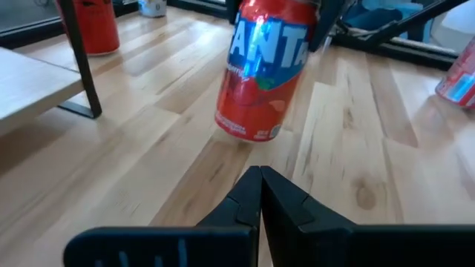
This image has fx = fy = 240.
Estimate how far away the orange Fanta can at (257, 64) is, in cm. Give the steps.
Actual size ≈ 5.9 cm
Edge pixels: (227, 57), (299, 75)
Size in pixels = sqrt((299 - 227)^2 + (75 - 57)^2) = 74 px
Depth = focal length * actual size / size in pixels = 240 * 5.9 / 74 = 19.1 cm
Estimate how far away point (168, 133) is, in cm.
24.3
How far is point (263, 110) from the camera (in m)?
0.20
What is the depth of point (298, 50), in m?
0.17
